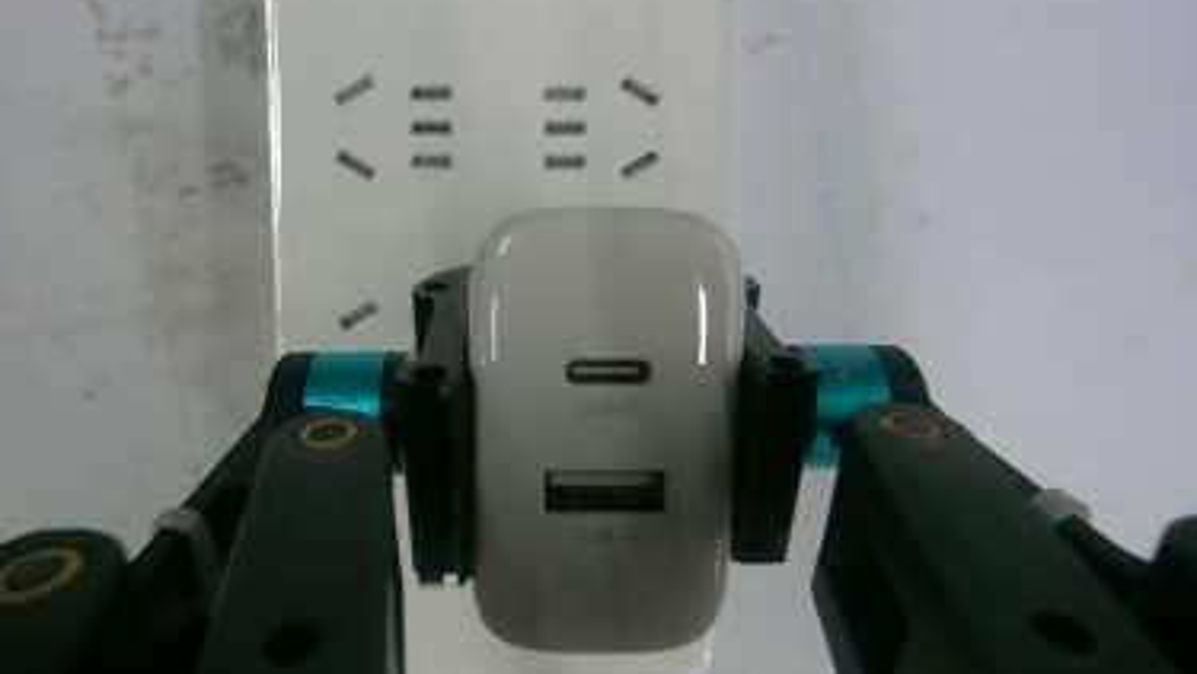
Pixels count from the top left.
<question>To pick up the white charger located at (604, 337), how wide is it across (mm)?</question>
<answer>34 millimeters</answer>
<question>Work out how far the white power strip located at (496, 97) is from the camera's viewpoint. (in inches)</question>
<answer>5.1 inches</answer>
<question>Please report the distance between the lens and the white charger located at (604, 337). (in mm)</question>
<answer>91 millimeters</answer>
